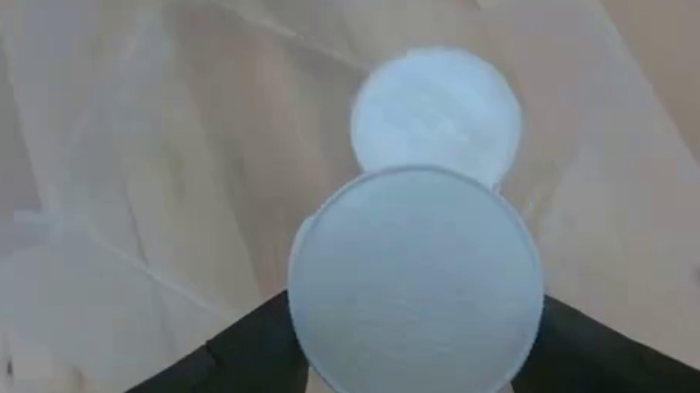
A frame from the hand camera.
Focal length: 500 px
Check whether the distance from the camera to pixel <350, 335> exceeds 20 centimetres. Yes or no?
No
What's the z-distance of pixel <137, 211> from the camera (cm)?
22.4
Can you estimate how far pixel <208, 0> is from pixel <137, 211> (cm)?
10.5
